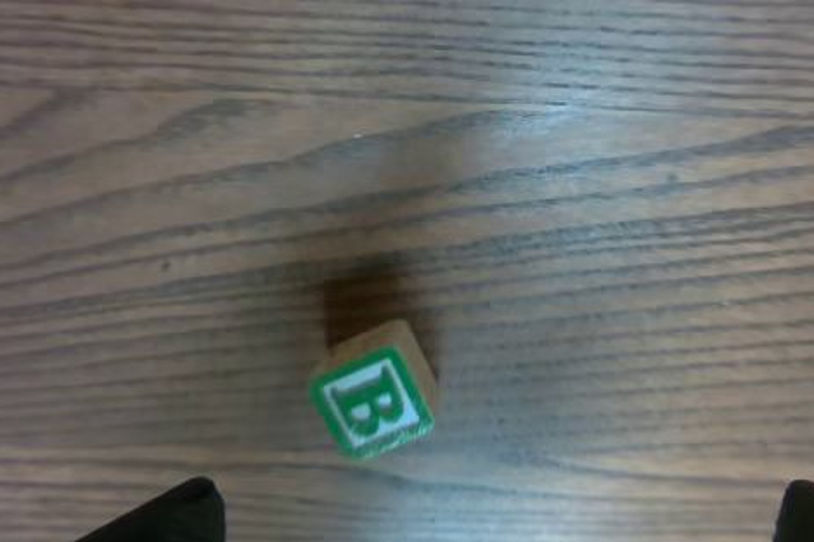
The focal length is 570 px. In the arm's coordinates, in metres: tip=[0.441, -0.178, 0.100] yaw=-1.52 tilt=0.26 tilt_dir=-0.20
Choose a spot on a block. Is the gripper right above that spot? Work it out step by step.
Block: pixel (373, 388)
Going straight down, the gripper lands at: (470, 349)
Error right in the picture ~ -0.029 m
Error up in the picture ~ -0.004 m
Picture right, in the arm's axes = (cos(yaw), sin(yaw)) = (cos(-1.52), sin(-1.52)) = (0.051, -0.999)
Picture up, in the arm's axes = (-sin(yaw), cos(yaw)) = (0.999, 0.051)
Move = error right * picture right + error up * picture up = -0.029 * (0.051, -0.999) + (-0.004) * (0.999, 0.051) = (-0.005, 0.029) m
New position = tip + move = (0.441, -0.178) + (-0.005, 0.029) = (0.436, -0.149) m
Distance to move = sqrt((-0.005)**2 + 0.029**2) = 0.029 m
Lined up (within 0.02 m)? 0.029 >= 0.02, so no
